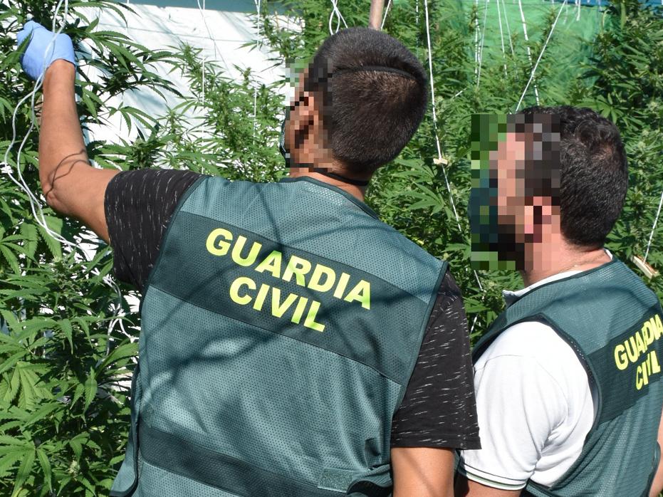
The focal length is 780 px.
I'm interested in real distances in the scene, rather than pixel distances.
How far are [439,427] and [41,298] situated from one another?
1.41m

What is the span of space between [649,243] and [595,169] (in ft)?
4.69

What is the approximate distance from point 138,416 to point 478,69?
3.28 meters

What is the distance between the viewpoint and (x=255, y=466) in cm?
155

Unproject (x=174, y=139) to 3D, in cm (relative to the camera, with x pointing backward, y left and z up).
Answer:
(-282, 57, 40)

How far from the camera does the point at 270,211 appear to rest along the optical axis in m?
1.55

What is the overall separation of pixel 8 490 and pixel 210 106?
2.15m

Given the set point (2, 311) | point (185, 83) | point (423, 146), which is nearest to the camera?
point (2, 311)

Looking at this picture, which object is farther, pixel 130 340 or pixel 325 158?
pixel 130 340

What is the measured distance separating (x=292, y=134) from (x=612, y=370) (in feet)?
2.73

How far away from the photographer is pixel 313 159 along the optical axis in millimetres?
1590

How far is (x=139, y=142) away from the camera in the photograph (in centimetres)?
255

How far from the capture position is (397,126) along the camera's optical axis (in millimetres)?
1568

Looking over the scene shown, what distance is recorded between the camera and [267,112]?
425 cm

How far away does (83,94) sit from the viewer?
7.97ft

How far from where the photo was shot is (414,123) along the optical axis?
1.62m

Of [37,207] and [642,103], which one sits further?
[642,103]

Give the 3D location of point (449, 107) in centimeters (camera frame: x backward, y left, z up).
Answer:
(-329, -49, 59)

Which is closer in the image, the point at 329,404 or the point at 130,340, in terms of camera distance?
the point at 329,404

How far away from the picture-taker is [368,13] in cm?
553

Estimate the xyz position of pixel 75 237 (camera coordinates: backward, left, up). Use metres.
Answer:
(-2.79, 0.93, 0.04)

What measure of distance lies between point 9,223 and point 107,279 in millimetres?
421

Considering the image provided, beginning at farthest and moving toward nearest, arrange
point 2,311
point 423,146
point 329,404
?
point 423,146
point 2,311
point 329,404
